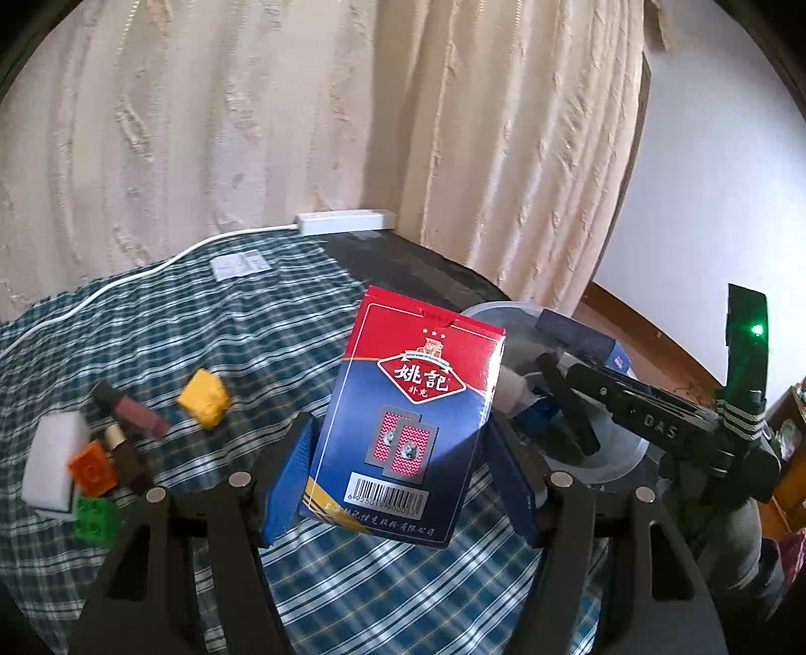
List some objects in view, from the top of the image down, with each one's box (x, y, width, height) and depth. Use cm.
white power strip: [296, 210, 100, 25]; 49.5 cm
white paper: [211, 250, 60, 32]; 37.5 cm
dark blue box: [300, 287, 204, 261]; 10.1 cm
clear plastic bowl: [462, 302, 186, 184]; 20.8 cm
dark blue box: [535, 309, 96, 65]; 26.7 cm
yellow block: [177, 369, 54, 60]; 18.2 cm

